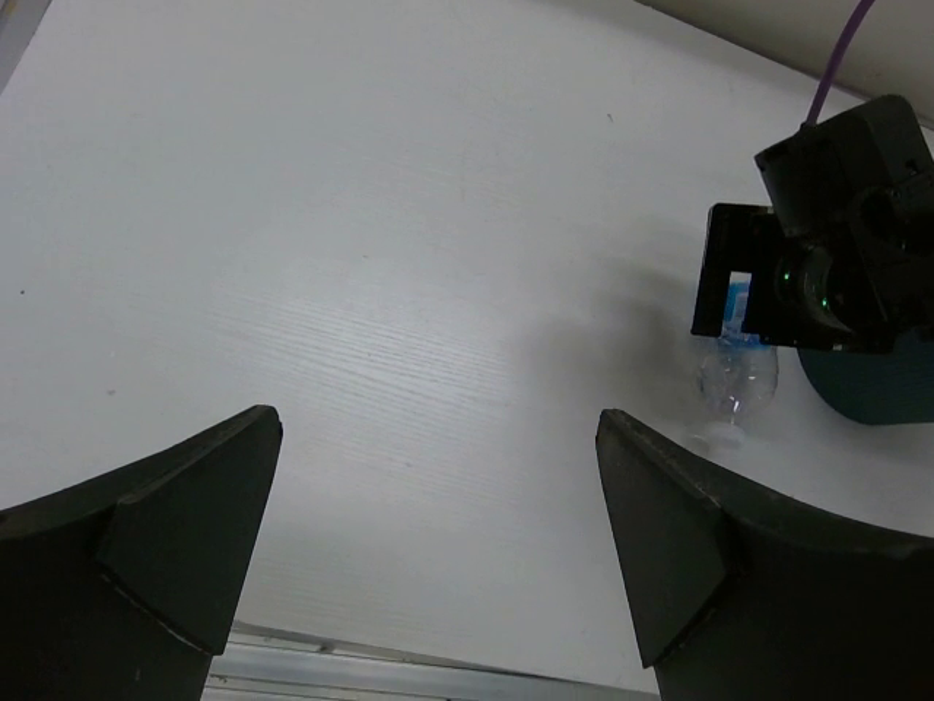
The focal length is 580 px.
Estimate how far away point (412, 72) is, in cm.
53.8
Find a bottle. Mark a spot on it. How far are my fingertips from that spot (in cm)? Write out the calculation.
Where the fingertips would meet: at (435, 420), depth ≈ 14.9 cm
Bottle: at (737, 368), depth ≈ 54.4 cm
Ahead = object depth - fingertip depth = 54.4 - 14.9 = 39.5 cm
Right of the fingertips ≈ 27.4 cm
Down from the fingertips ≈ -0.5 cm
Distance = √(ahead² + right² + down²) = √(39.5² + 27.4² + (-0.5)²) = 48.1 cm
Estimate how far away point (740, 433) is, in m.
0.538
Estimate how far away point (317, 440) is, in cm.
43.7
